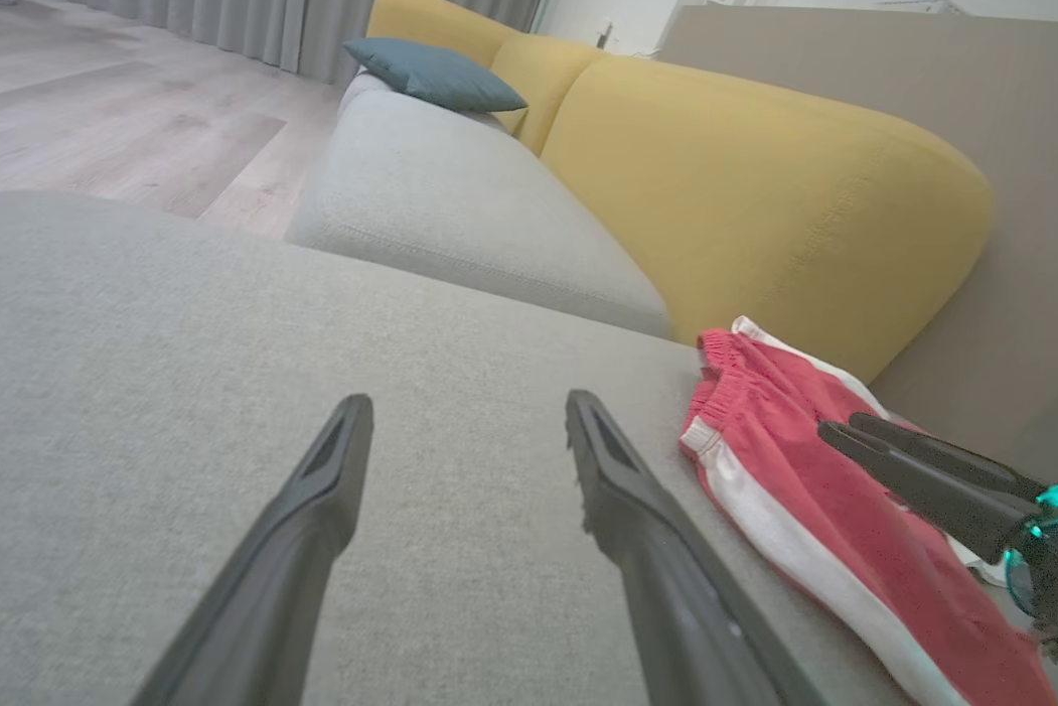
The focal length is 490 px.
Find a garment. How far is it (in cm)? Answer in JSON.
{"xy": [862, 553], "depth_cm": 25.6}
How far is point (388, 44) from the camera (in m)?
1.648
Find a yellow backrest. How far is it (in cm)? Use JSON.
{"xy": [794, 210], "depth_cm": 63.2}
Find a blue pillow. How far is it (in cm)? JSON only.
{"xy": [432, 73], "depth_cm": 150.6}
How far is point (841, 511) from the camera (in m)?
0.268
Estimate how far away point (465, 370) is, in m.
0.323
